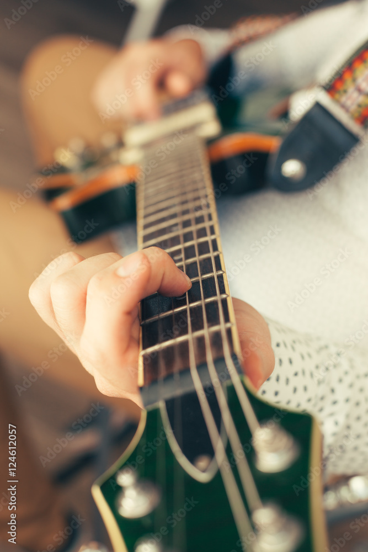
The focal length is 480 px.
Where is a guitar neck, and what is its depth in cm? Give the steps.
Pixel: (194, 254)
Edges: (179, 131), (183, 391)
Apparent span = sqrt((183 - 179)^2 + (391 - 131)^2) = 260 px
Real span ≈ 14.0 cm
Depth = focal length * real span / apparent span = 480 * 14.0 / 260 = 25.8 cm
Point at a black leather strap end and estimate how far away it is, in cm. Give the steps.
Pixel: (309, 151)
Edges: (274, 186), (339, 121)
Apparent span = sqrt((339 - 274)^2 + (186 - 121)^2) = 92 px
Real span ≈ 7.4 cm
Depth = focal length * real span / apparent span = 480 * 7.4 / 92 = 38.6 cm
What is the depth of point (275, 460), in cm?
16.8
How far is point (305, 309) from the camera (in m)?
0.341
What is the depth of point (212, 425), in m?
0.181
